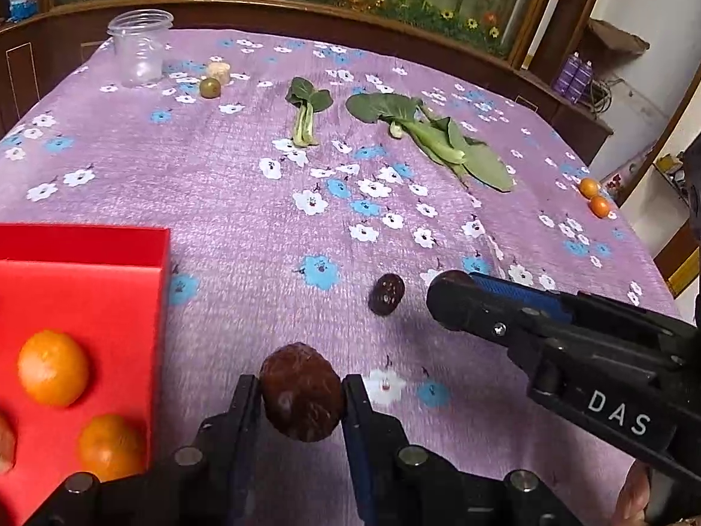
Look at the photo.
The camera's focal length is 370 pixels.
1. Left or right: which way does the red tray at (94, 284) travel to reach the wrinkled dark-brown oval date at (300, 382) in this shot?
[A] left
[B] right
[B]
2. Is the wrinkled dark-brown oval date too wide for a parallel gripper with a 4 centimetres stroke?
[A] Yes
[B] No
[B]
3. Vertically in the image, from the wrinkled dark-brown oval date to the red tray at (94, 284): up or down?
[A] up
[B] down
[A]
